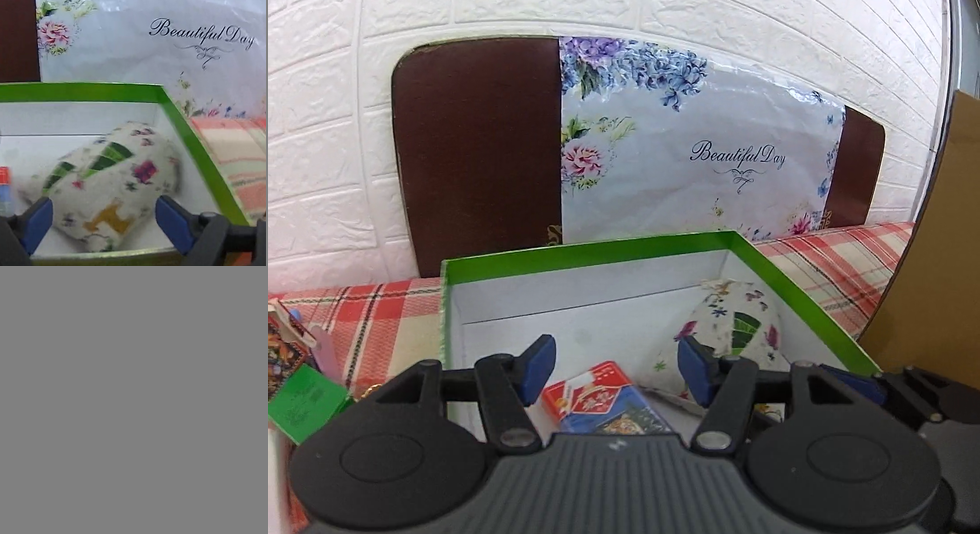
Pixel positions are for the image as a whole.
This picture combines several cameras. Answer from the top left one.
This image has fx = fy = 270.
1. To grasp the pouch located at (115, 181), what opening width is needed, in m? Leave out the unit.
0.079
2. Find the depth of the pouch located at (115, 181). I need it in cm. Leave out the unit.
18.8
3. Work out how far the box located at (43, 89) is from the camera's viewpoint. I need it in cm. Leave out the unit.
28.4
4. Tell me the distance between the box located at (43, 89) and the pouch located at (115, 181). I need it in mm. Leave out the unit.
149
